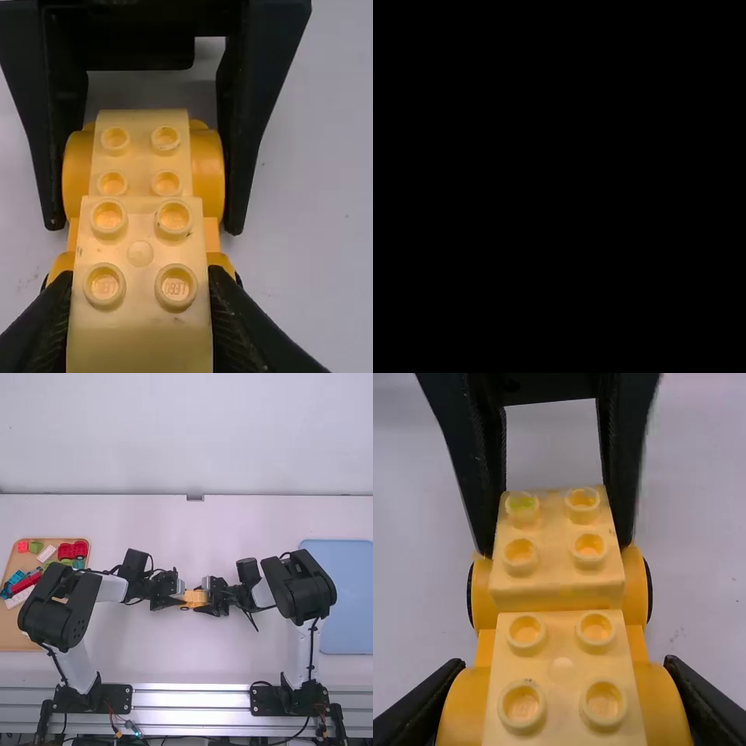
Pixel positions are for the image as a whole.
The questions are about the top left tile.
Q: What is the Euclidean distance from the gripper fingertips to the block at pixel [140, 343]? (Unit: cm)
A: 1.7
